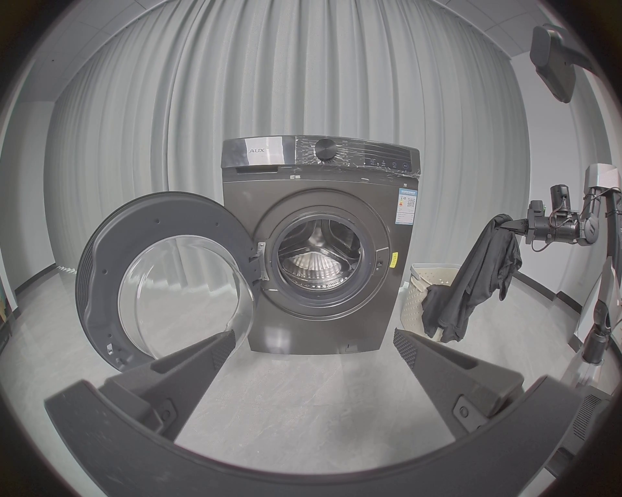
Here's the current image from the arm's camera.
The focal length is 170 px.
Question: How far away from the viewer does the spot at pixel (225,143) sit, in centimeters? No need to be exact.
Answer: 40 centimeters.

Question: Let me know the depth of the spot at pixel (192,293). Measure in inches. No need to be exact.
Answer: 41 inches.

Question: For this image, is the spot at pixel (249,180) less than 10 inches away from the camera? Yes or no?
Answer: No.

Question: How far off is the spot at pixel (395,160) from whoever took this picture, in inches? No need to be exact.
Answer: 17 inches.

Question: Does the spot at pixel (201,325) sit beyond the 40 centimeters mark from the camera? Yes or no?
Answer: Yes.

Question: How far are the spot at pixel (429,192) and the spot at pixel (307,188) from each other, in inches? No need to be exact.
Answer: 41 inches.

